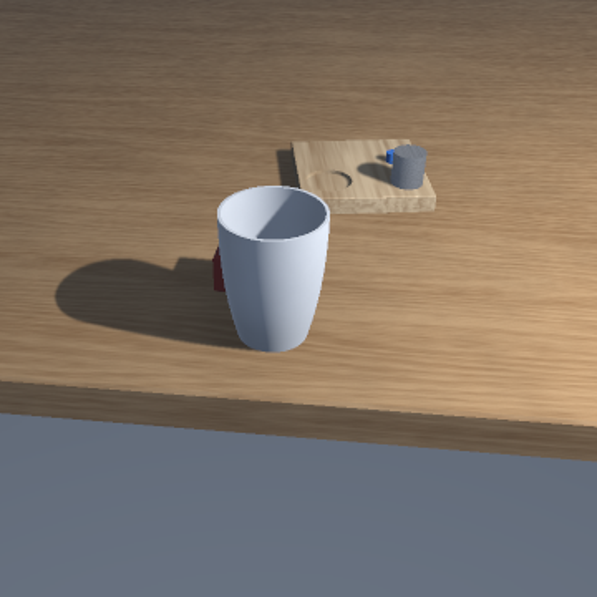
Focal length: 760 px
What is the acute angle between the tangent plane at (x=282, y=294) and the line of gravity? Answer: 5°
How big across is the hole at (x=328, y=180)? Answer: 1.4 in
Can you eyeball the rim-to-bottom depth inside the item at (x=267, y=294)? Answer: 3.1 in
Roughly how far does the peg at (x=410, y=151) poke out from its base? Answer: 1.0 in
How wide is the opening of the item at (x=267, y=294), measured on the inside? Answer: 2.3 in
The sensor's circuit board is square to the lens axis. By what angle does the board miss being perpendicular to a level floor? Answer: 36°
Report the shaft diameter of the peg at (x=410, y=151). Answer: 1.0 in
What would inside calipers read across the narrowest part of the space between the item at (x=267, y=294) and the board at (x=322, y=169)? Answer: 4.6 in
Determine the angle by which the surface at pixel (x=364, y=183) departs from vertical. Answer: 90°
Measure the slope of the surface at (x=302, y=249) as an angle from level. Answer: 89°
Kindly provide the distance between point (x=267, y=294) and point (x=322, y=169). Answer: 8.9 in
